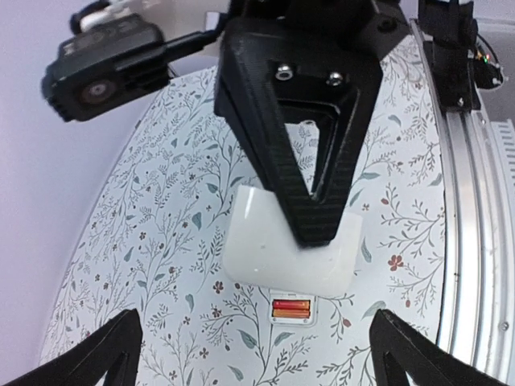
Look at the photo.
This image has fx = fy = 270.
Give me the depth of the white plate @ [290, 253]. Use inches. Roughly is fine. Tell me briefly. I'd say 4 inches.
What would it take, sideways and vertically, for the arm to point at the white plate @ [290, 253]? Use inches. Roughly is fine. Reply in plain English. 0 inches to the right and 1 inch up in the gripper's frame.
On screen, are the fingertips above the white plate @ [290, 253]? No.
